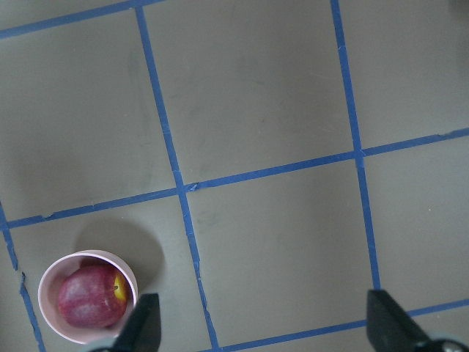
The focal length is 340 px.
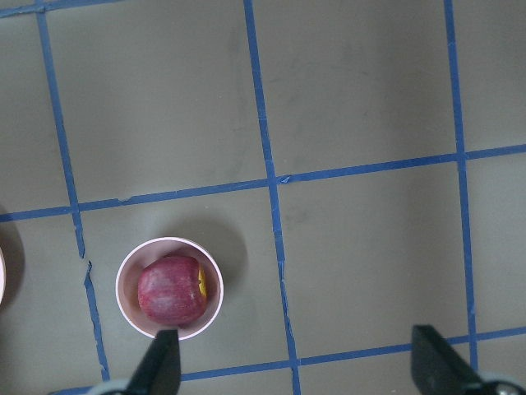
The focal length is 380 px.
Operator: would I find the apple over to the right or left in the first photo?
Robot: left
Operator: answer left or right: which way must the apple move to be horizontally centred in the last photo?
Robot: right
